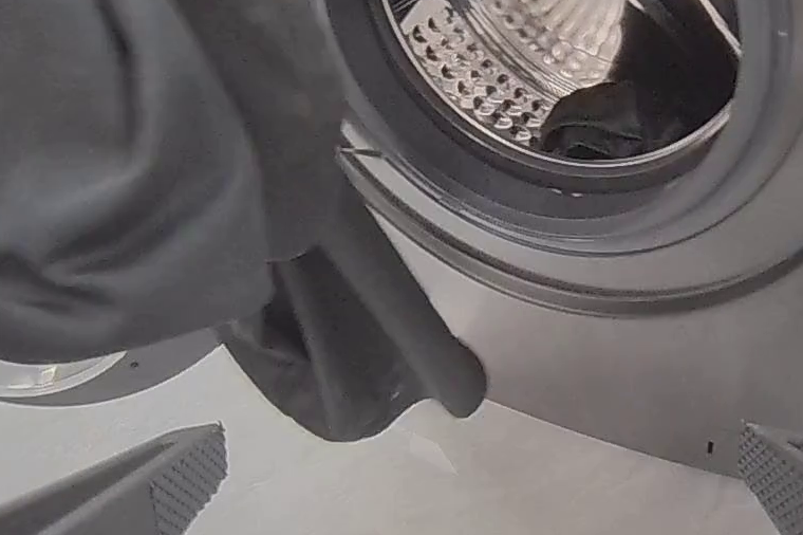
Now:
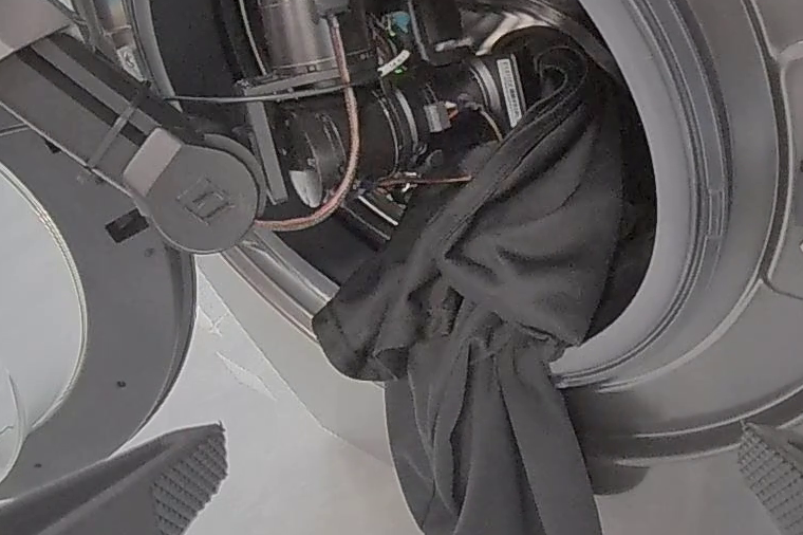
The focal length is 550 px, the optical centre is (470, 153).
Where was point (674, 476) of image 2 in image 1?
[737, 327]
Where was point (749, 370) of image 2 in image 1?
[802, 200]
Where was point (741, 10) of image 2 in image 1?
out of view
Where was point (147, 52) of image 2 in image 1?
out of view
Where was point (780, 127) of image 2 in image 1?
out of view
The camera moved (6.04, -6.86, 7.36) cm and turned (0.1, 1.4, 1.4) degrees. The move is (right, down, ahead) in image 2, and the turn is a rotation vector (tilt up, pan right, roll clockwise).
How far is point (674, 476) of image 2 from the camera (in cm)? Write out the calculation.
In image 1: (737, 327)
Lens distortion: too large to triangulate
Estimated depth ≈ 27.3 cm
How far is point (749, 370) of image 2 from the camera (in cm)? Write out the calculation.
In image 1: (802, 200)
Lens distortion: too large to triangulate
Estimated depth ≈ 20.5 cm
